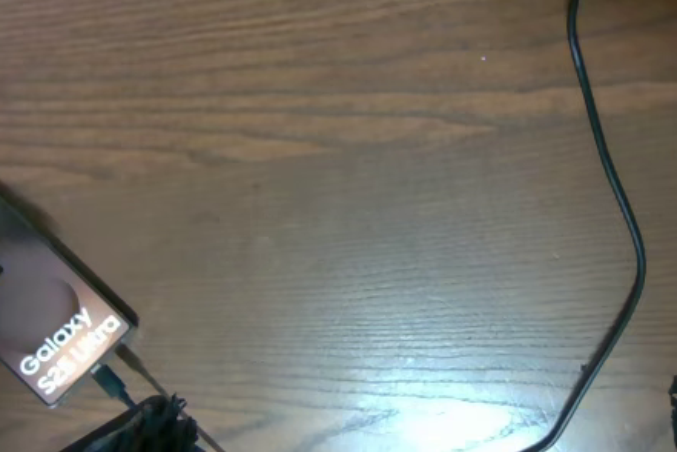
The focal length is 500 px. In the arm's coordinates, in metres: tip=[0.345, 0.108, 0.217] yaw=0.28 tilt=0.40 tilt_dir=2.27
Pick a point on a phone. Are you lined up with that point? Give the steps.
Phone: at (49, 319)
Spot straight below the gripper: (474, 274)
Offset right in the picture ≈ -0.310 m
Offset up in the picture ≈ -0.041 m
Picture right, in the arm's axes = (cos(yaw), sin(yaw)) = (cos(0.28), sin(0.28)) = (0.961, 0.276)
Picture up, in the arm's axes = (-sin(yaw), cos(yaw)) = (-0.276, 0.961)
Move = offset right × picture right + offset up × picture up = -0.310 × (0.961, 0.276) + (-0.041) × (-0.276, 0.961) = (-0.287, -0.125) m
New position = tip + move = (0.345, 0.108) + (-0.287, -0.125) = (0.058, -0.017) m
Length of the move = √((-0.287)² + (-0.125)²) = 0.313 m
Lined up (within 0.02 m)? 0.313 ≥ 0.02, so no
